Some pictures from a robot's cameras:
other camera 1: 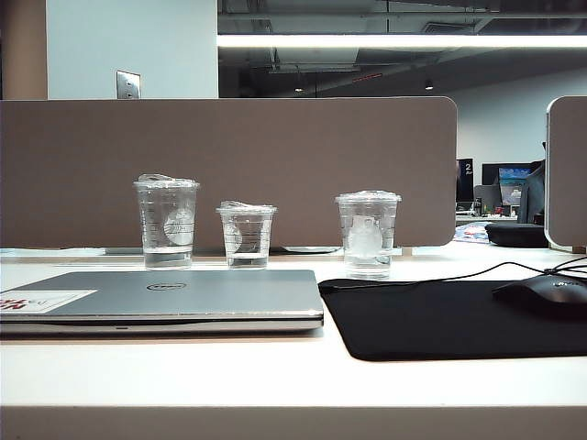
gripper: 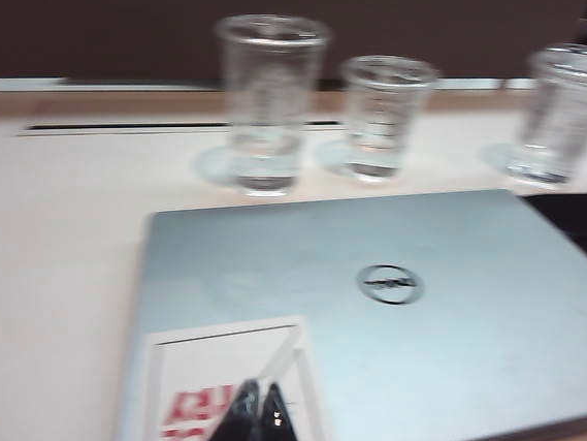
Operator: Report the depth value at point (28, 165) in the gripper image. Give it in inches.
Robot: 18.6 in.
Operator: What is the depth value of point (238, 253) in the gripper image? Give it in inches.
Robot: 13.1 in.
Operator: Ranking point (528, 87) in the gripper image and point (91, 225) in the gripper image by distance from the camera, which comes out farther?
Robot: Point (528, 87) in the gripper image.
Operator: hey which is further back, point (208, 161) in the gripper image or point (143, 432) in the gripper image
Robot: Point (208, 161) in the gripper image.
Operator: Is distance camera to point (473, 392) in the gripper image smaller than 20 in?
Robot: Yes.
